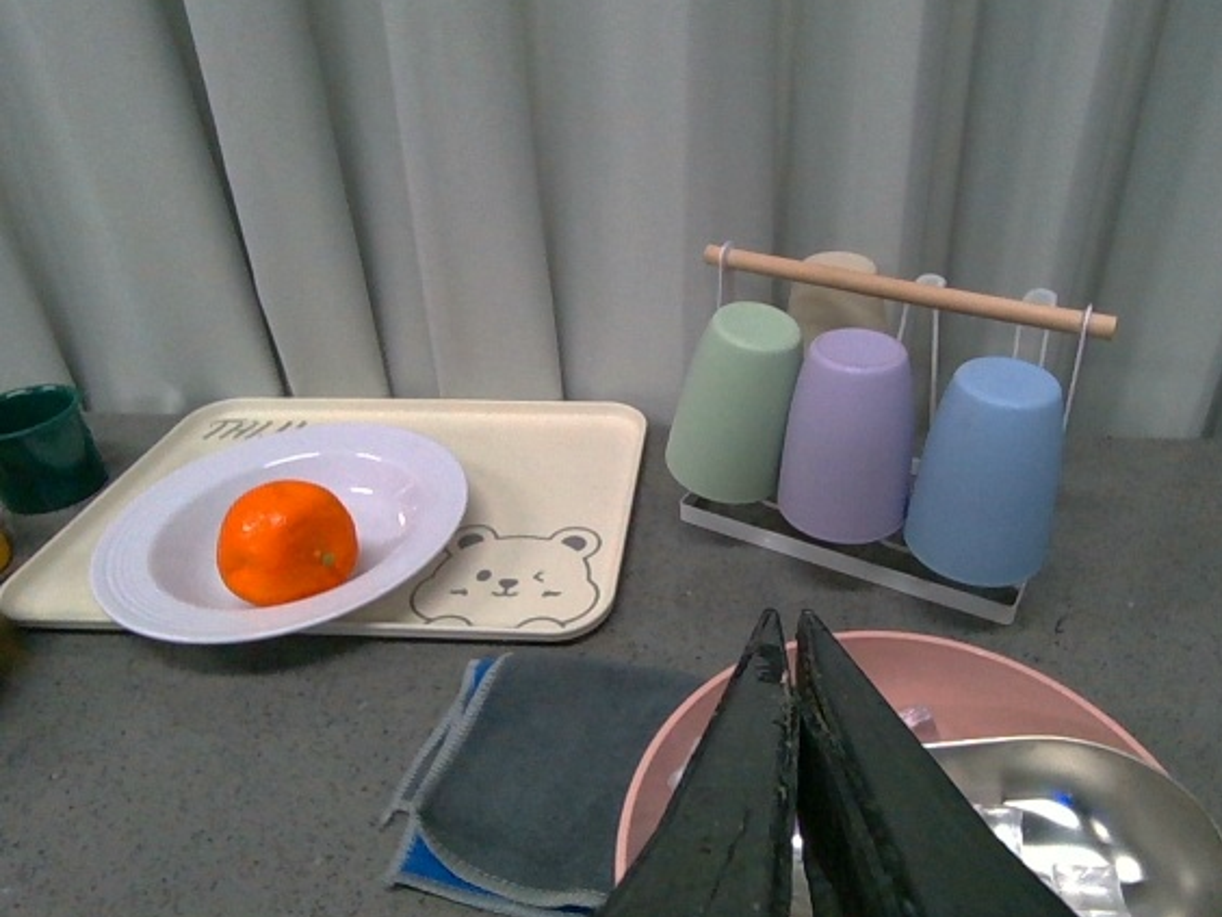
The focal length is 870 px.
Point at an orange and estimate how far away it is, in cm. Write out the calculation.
Pixel: (287, 540)
Opposite edges: (271, 481), (298, 600)
Size in the image = sqrt((298 - 271)^2 + (600 - 481)^2) = 122 px
Real size: about 7.2 cm
Distance = focal length * real size / size in the image = 870 * 7.2 / 122 = 51.3 cm
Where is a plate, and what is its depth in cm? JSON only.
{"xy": [401, 486], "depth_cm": 62.5}
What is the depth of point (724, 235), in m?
0.634
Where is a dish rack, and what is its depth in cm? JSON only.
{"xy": [882, 562], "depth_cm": 53.8}
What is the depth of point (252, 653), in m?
0.501
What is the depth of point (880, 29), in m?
0.570
